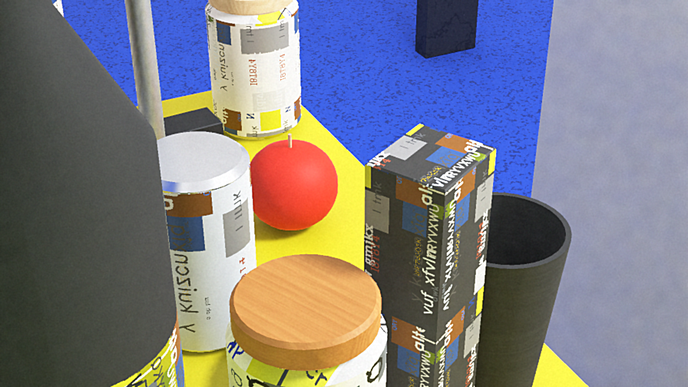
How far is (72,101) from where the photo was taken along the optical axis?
319 mm

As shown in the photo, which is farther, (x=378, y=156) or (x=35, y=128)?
(x=378, y=156)

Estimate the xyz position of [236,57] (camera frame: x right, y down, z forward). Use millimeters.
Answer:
(-85, -108, 787)

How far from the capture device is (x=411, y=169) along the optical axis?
1.411 feet

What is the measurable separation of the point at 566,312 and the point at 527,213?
26.62 inches

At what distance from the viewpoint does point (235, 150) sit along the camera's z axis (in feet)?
1.877

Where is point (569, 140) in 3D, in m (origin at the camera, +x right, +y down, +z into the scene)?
(0.249, -0.059, 1.098)

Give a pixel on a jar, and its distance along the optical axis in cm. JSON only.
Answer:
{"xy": [306, 325], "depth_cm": 40.6}

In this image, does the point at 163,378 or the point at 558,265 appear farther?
the point at 558,265

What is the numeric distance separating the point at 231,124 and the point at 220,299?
10.57 inches

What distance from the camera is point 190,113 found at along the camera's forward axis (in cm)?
76.1

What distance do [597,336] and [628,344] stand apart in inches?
2.17

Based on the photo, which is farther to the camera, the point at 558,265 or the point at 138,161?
the point at 558,265

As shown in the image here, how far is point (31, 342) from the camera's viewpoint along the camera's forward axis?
0.338 metres

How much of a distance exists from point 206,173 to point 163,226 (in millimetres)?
188

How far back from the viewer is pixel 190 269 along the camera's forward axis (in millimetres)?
568

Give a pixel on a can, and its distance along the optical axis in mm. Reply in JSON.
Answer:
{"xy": [206, 230], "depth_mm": 556}

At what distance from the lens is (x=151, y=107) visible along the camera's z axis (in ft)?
2.244

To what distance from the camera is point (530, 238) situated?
54.9 centimetres
